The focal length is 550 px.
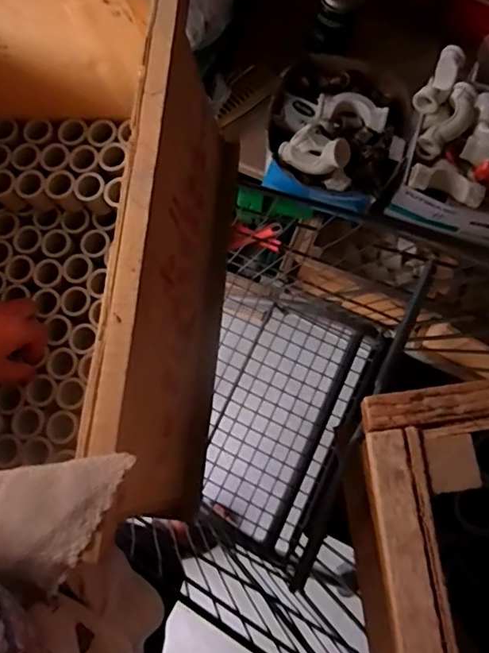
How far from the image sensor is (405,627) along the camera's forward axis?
0.208 meters

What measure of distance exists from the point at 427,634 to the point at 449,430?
0.244 ft

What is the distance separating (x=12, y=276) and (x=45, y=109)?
0.179m

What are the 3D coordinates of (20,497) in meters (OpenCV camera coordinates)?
(-0.121, 0.092, 0.305)

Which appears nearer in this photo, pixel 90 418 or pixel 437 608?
pixel 437 608

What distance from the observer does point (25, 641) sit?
26.8 cm

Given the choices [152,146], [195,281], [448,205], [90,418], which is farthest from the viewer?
[448,205]

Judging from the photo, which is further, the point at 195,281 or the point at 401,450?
the point at 195,281

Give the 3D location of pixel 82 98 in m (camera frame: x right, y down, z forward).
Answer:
(-0.162, -0.229, 0.547)

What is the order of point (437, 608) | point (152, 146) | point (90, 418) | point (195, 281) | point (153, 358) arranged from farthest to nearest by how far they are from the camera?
point (195, 281) → point (153, 358) → point (152, 146) → point (90, 418) → point (437, 608)

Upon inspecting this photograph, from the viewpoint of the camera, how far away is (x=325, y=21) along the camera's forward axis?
2.484 feet

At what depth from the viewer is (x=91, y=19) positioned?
1.456 ft

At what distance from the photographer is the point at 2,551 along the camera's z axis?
0.294 metres

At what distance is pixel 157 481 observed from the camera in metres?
0.439

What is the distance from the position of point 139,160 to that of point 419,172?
504 millimetres

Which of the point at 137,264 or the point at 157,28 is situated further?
the point at 157,28

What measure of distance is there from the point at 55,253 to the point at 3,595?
384mm

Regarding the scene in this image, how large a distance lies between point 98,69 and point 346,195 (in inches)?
15.33

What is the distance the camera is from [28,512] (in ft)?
0.985

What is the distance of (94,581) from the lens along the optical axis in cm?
40.7

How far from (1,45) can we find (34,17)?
2.18 inches

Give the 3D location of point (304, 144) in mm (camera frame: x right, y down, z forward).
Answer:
(82, -248, 744)

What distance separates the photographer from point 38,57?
1.622 ft
